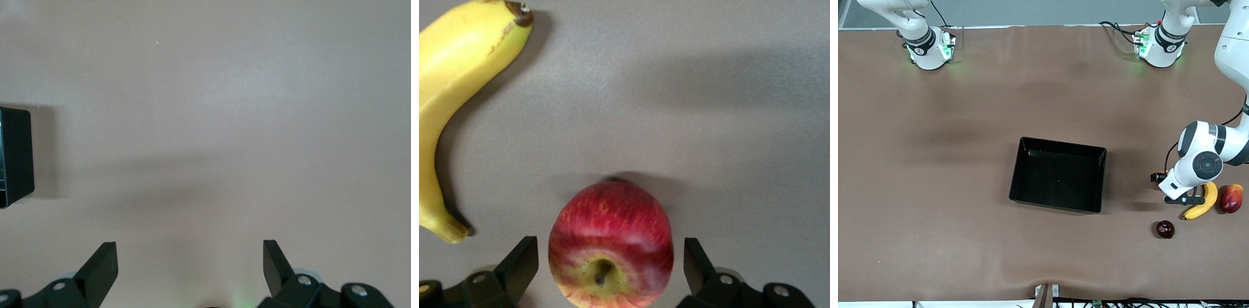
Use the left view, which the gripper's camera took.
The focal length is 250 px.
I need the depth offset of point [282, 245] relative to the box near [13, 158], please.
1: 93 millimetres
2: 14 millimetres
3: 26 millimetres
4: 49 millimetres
1
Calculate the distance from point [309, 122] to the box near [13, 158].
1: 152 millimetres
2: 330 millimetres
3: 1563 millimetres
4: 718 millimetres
4
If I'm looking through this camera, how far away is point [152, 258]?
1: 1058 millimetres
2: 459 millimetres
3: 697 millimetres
3
